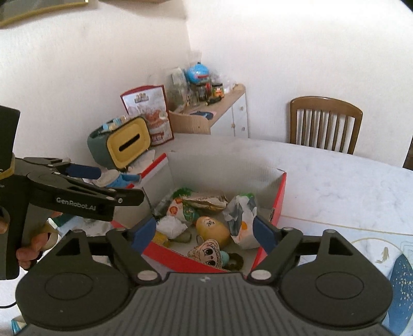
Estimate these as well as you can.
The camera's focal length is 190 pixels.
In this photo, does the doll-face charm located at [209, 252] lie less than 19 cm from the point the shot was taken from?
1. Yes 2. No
2
